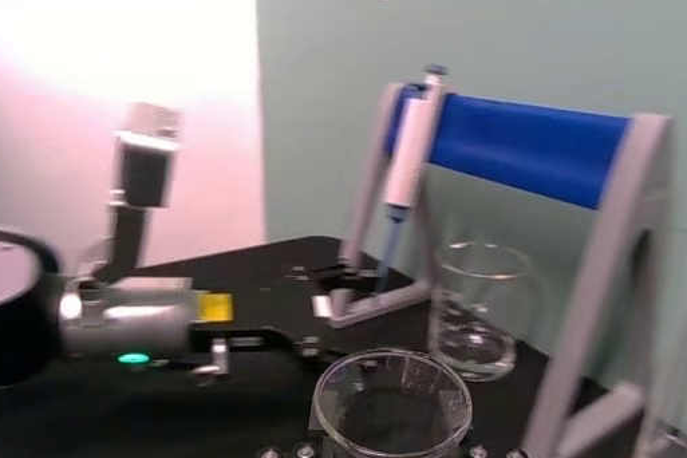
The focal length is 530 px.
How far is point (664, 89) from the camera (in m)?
0.425
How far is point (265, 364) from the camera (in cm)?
53.3
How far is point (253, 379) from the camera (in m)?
0.512
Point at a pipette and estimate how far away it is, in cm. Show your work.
Position in the image: (418, 123)
Endpoints: (387, 177), (420, 185)
Span in the image = √((420 - 387)² + (185 - 177)²) = 34 px
Actual span ≈ 3.3 cm
Depth = focal length · actual span / span in the image = 530 · 3.3 / 34 = 51.4 cm
